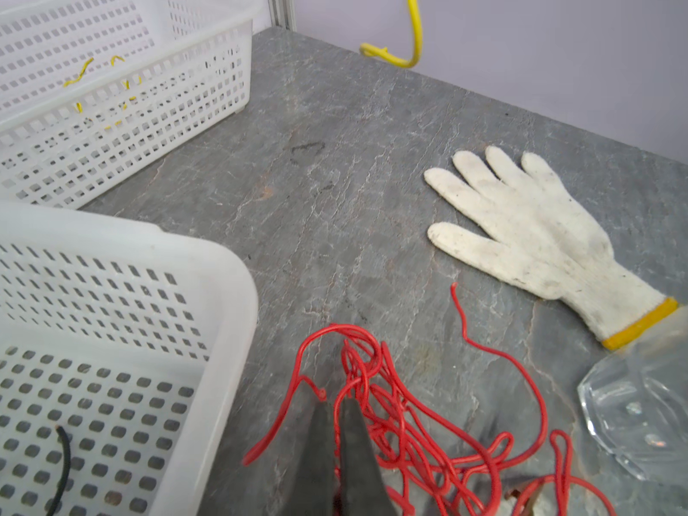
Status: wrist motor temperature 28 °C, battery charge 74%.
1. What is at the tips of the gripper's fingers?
Red cable
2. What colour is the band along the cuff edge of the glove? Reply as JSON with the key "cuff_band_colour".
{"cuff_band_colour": "yellow"}
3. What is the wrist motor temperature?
28 °C
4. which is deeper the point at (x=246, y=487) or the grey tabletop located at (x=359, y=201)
grey tabletop located at (x=359, y=201)
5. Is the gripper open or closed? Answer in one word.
Closed
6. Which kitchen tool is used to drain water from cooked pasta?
A colander
